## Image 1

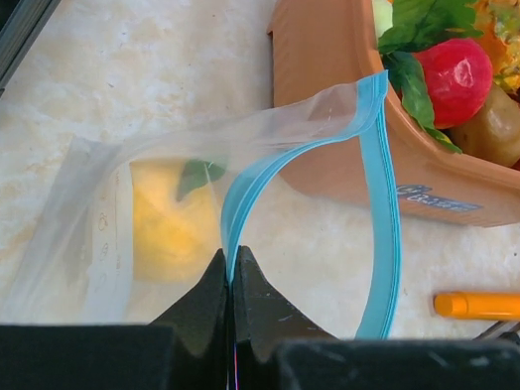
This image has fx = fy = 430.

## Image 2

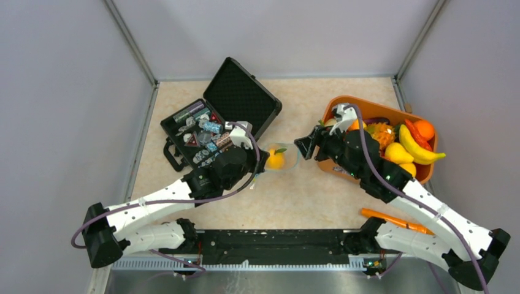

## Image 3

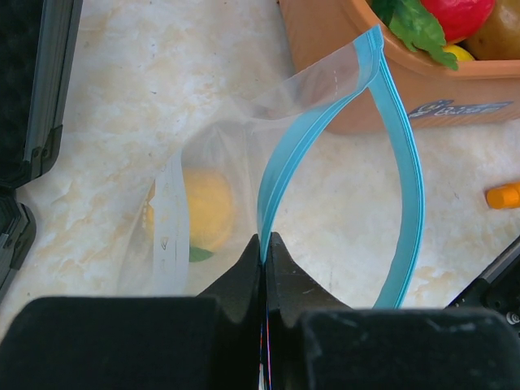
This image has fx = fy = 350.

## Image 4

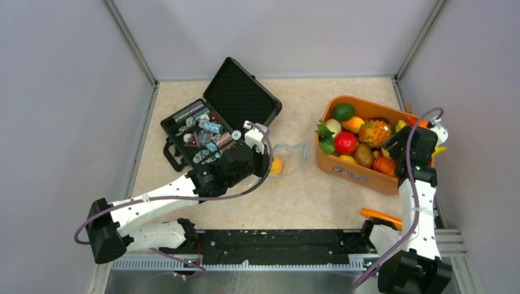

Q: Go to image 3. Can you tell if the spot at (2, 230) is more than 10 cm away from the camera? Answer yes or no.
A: yes
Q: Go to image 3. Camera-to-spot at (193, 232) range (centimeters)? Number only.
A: 30.7
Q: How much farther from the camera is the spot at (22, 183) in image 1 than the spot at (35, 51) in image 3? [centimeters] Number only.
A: 6.4
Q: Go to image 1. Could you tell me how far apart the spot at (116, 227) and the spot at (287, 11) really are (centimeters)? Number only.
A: 26.8
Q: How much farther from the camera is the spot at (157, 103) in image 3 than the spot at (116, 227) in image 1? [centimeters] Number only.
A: 5.4
